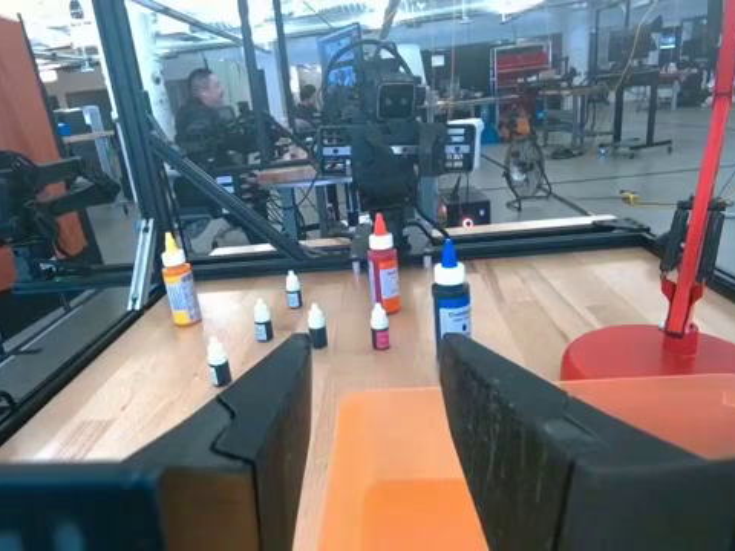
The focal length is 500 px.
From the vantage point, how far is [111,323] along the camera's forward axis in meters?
0.641

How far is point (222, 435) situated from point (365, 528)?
27.8 cm

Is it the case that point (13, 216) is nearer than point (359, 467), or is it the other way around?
point (359, 467)

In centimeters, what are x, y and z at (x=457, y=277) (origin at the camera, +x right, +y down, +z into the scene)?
(7.9, 0.2, 45.1)

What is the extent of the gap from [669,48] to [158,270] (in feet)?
14.035

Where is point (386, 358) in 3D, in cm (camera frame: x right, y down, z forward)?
(1.9, 8.3, 50.2)

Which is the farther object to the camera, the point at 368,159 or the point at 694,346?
the point at 368,159

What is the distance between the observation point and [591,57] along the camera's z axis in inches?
147.24

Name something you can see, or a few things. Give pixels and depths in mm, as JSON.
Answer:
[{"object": "tray", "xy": [405, 453], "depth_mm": 337}]

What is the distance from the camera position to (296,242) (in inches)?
30.32

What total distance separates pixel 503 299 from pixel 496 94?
350.7cm

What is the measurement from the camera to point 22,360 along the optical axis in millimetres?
2461

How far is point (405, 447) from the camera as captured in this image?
335 millimetres

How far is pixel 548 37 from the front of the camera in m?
3.679

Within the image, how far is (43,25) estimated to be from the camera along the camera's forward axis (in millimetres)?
2913

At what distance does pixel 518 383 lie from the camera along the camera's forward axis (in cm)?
8.1

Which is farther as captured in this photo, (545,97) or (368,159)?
(545,97)

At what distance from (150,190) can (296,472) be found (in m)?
0.730
